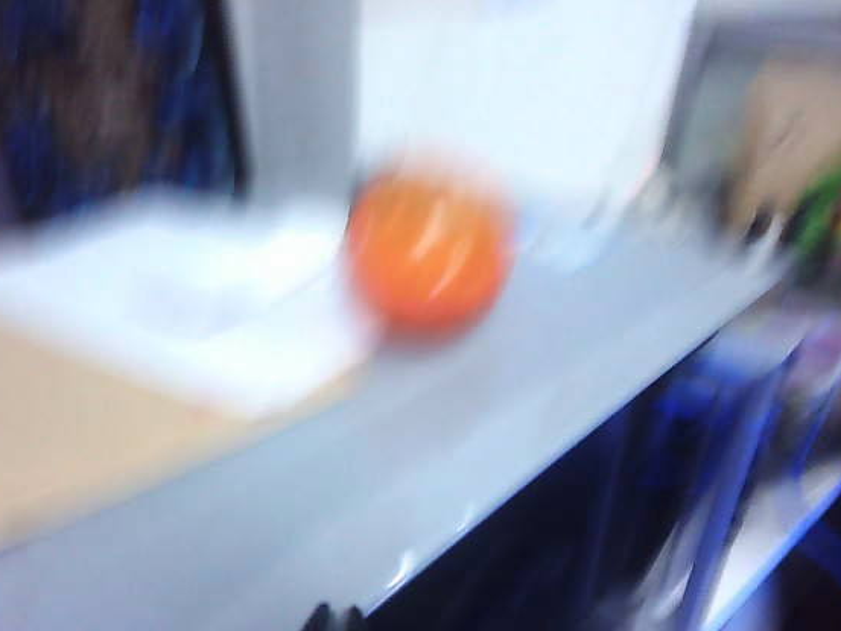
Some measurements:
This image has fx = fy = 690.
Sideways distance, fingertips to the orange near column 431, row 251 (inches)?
0.7 right

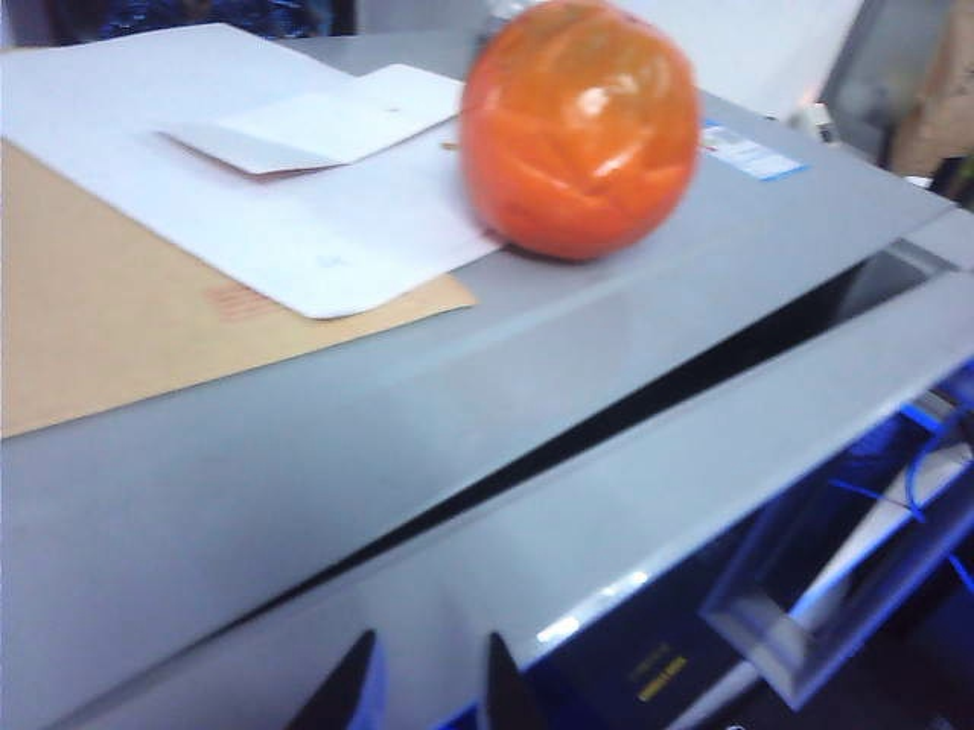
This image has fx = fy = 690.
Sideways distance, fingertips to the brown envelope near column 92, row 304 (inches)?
3.6 left

